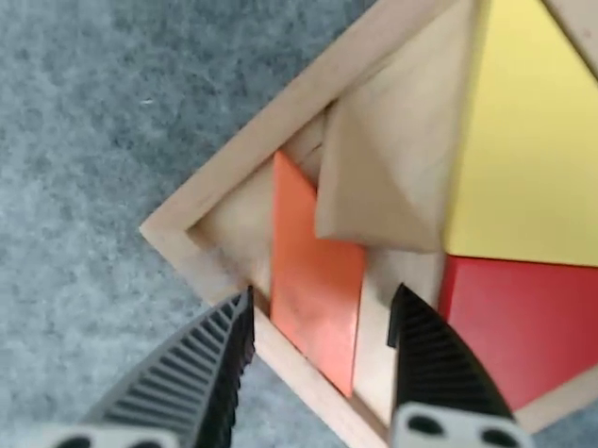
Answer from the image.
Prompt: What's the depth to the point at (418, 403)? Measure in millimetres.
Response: It's about 76 millimetres away.

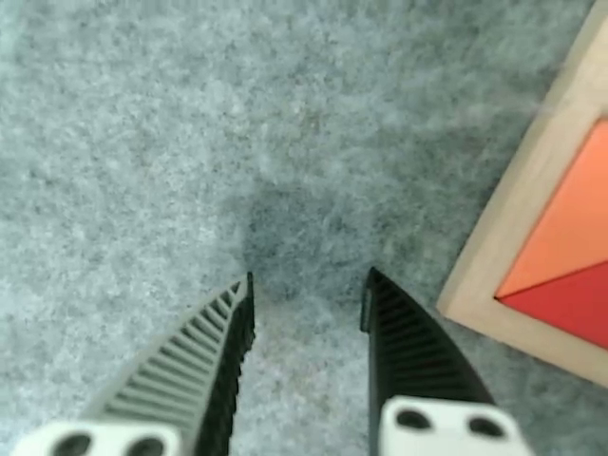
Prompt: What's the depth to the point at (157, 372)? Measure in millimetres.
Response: It's about 84 millimetres away.

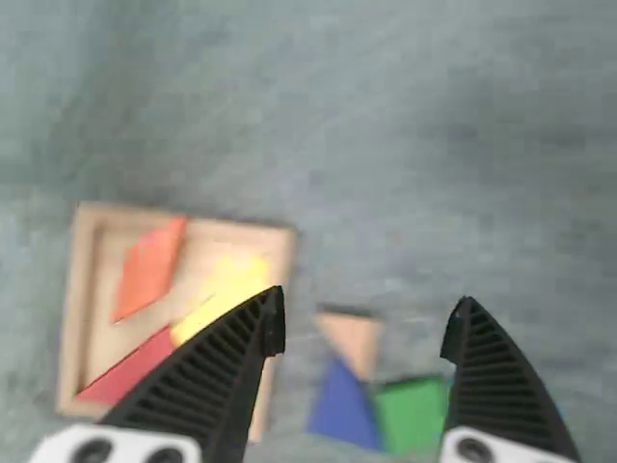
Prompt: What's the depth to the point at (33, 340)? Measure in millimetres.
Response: It's about 282 millimetres away.

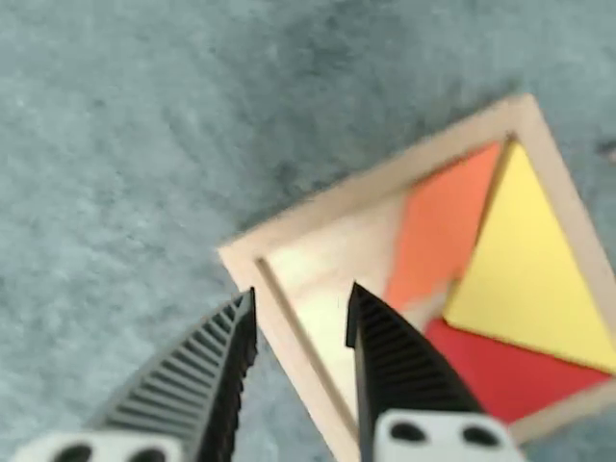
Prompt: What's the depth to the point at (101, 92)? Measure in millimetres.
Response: It's about 149 millimetres away.

